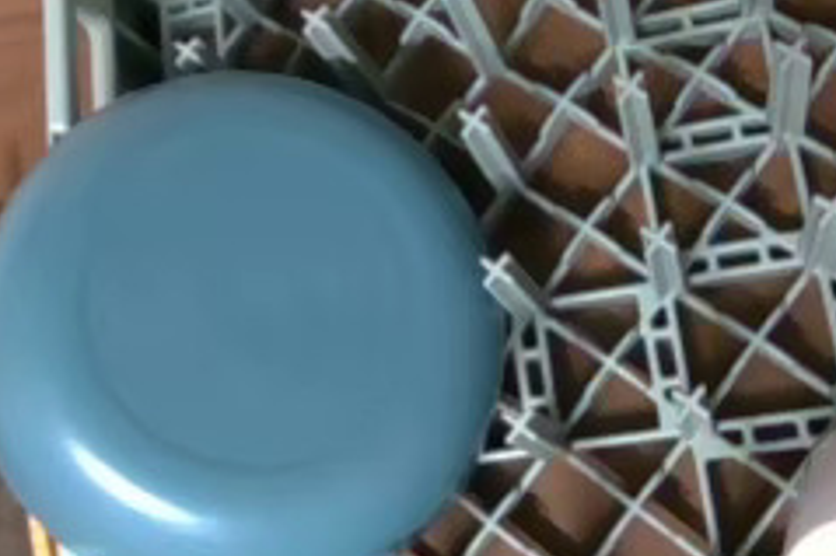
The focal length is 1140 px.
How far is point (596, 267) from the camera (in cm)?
44.5
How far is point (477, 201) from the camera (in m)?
0.473
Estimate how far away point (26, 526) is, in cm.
50.8
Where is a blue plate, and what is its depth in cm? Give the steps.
Position in the image: (232, 337)
Edge pixels: (48, 153), (422, 527)
Size in the image = sqrt((422 - 48)**2 + (527 - 153)**2) = 529 px
Real size ~ 18.2 cm
Distance from the camera = focal length * real size / size in the image = 1140 * 18.2 / 529 = 39.2 cm
